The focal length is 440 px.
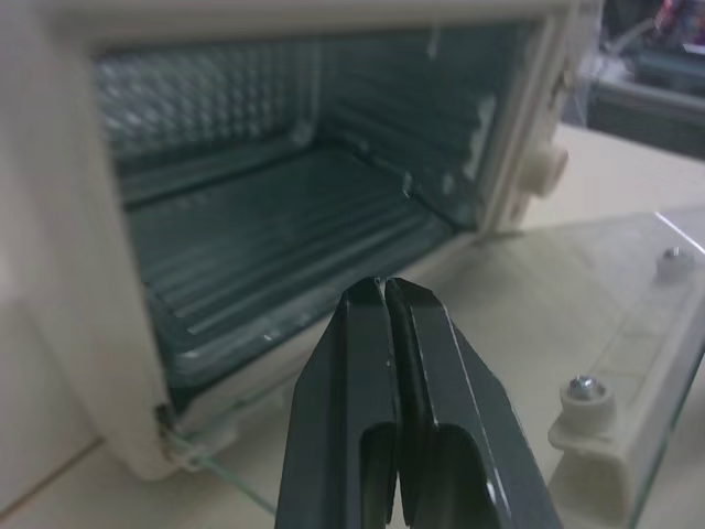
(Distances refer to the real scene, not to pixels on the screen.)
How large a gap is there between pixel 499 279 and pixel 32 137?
27.8cm

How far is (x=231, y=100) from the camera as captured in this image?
34.6cm

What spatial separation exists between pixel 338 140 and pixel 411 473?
0.365m

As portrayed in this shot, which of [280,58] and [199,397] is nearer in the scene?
[199,397]

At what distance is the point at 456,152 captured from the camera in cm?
31.5

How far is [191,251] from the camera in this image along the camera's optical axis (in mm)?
266

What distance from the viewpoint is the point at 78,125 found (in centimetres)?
9.6

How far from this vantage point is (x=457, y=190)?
1.059 ft

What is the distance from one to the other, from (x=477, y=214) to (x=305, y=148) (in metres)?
0.168

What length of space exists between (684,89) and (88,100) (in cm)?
103.3

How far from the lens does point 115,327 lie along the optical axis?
127 mm

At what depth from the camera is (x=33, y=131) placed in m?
0.098

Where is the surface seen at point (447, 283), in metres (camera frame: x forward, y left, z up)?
(0.298, -0.065, -0.012)

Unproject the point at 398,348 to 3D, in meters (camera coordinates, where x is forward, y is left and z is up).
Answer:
(0.072, -0.008, -0.014)

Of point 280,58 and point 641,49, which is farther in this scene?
point 641,49

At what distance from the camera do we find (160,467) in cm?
17.4
